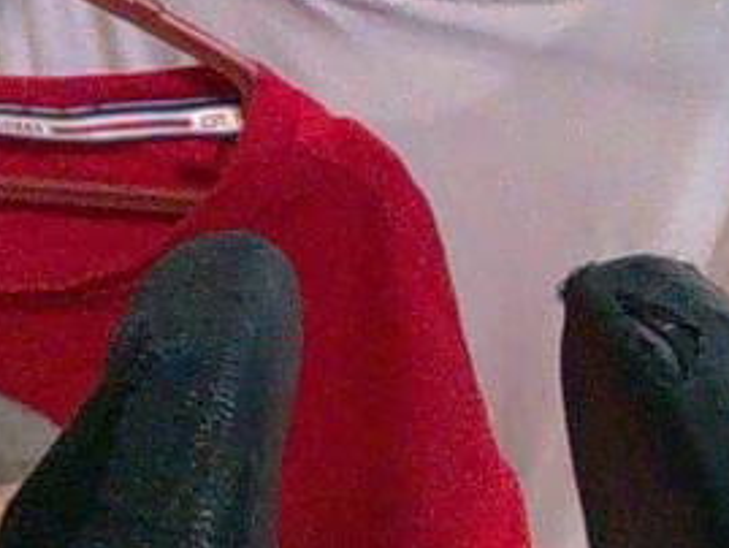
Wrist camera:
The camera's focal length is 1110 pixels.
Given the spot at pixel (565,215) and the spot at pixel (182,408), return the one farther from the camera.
My answer is the spot at pixel (565,215).
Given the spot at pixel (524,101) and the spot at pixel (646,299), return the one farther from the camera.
My answer is the spot at pixel (524,101).
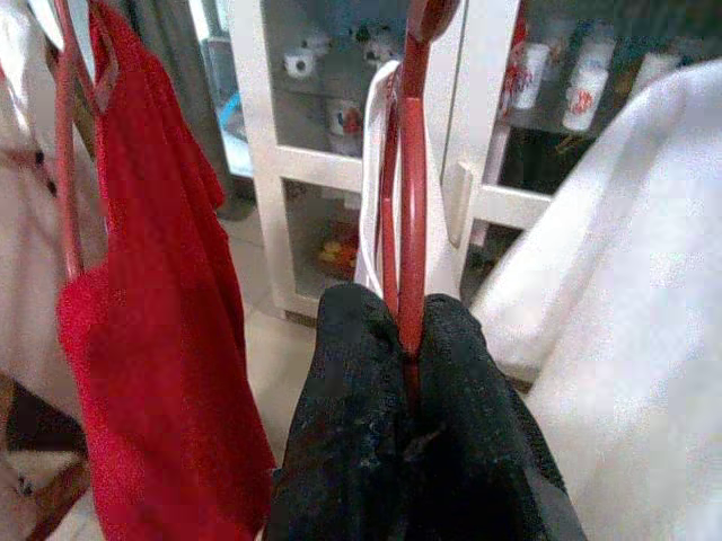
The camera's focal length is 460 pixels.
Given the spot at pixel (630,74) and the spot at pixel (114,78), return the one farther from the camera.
My answer is the spot at pixel (630,74).
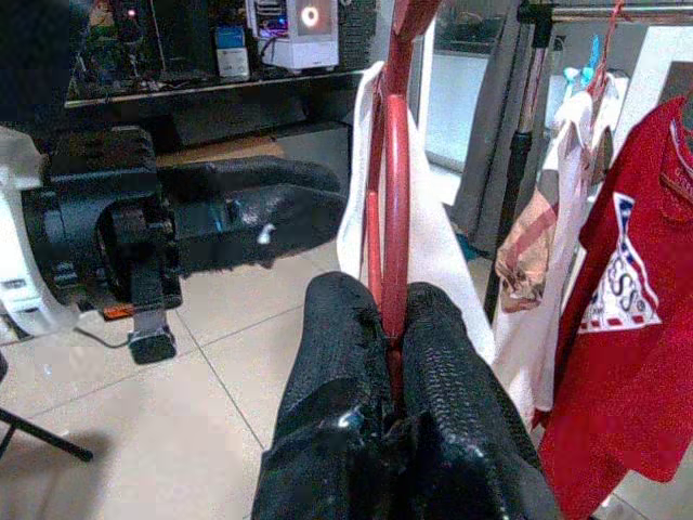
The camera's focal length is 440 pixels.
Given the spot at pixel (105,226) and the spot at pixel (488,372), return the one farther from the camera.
My answer is the spot at pixel (105,226).
